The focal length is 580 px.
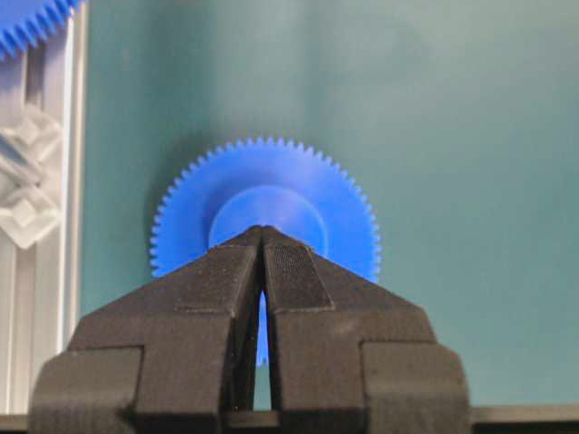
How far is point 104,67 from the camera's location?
0.283 metres

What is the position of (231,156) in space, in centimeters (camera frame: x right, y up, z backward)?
(-2.7, 2.8, -27.1)

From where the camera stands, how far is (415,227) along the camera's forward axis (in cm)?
28.5

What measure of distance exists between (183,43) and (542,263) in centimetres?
21.0

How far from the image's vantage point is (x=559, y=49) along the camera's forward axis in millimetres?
313

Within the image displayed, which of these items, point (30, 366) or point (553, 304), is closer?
point (30, 366)

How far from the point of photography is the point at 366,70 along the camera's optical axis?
0.298 metres

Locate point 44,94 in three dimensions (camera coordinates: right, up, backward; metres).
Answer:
(-0.108, 0.054, -0.252)

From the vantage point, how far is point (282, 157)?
0.273m

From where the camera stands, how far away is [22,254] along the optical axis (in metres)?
0.241

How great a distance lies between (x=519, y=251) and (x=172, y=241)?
0.168m

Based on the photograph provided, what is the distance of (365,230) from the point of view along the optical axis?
0.884 ft

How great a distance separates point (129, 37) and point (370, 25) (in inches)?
4.89

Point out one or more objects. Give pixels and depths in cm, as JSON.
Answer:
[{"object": "small gear", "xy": [264, 210], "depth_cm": 25.7}, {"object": "aluminium rail", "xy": [48, 272], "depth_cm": 23.8}, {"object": "teal table", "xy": [454, 134], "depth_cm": 29.7}]

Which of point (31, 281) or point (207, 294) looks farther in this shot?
point (31, 281)

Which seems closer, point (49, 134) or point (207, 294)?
point (207, 294)

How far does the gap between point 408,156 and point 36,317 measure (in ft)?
0.611

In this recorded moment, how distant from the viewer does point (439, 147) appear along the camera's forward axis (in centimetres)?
29.4
